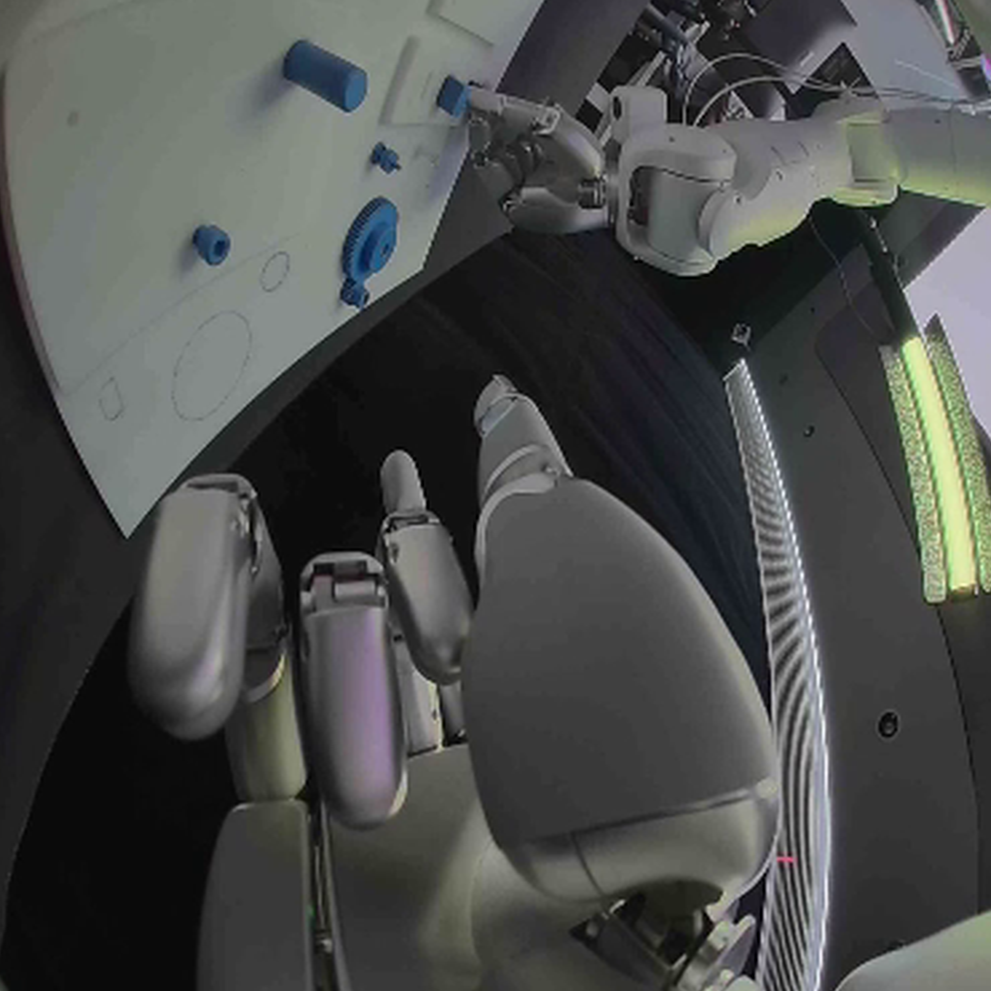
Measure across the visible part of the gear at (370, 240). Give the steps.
Physical size ≈ 5.1 cm
Endpoints: (364, 276), (377, 199)
Size in pixels = √((377 − 364)² + (276 − 199)²) = 78 px
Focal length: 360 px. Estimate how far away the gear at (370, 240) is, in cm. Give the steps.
Depth = focal length × physical size ÷ size in pixels = 360 × 5.1 ÷ 78 = 23.5 cm
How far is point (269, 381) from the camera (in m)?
0.241
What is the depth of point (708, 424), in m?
1.829
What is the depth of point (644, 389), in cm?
146.6
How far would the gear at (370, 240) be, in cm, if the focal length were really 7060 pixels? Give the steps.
Depth = focal length × physical size ÷ size in pixels = 7060 × 5.1 ÷ 78 = 461.6 cm
